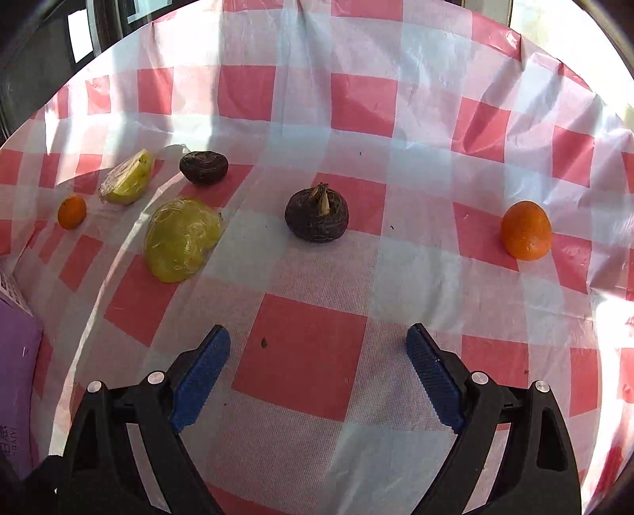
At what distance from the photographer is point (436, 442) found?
0.279 ft

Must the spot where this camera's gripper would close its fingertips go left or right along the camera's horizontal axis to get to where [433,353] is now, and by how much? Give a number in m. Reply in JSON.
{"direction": "right", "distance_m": 0.044}

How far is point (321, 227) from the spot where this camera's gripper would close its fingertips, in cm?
5.8

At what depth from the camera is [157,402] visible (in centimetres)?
5.4

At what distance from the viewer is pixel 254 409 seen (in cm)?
9.8

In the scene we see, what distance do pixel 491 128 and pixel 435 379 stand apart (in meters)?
0.21

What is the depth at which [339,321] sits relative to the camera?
0.12 m

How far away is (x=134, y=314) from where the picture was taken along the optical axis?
12.3 cm

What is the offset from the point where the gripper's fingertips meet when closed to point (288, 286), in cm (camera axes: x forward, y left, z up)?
(0.6, 1.7, 2.4)

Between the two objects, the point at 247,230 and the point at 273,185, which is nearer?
the point at 247,230

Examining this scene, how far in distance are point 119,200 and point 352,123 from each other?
22.3 centimetres

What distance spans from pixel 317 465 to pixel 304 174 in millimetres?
195

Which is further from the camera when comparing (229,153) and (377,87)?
(229,153)

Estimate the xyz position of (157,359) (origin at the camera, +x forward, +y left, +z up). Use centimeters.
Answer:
(10.9, 9.1, -5.4)

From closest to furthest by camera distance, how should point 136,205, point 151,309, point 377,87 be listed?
point 151,309
point 377,87
point 136,205

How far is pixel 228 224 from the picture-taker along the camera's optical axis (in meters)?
0.16

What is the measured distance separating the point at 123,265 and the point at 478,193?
0.981 ft

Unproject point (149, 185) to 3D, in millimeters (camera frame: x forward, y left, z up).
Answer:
(195, 170, 79)

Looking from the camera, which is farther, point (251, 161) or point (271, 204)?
point (251, 161)

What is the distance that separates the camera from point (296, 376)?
0.11 meters

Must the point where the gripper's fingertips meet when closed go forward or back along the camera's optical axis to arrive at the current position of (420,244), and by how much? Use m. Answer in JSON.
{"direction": "forward", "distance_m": 0.020}

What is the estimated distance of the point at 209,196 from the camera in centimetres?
17.8

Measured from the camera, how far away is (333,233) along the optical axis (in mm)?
141

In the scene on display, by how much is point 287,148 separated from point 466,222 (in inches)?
6.56

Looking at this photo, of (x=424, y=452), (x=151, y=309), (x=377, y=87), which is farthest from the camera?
(x=377, y=87)

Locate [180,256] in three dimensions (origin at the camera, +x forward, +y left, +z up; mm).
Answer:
(127, 80, 4)
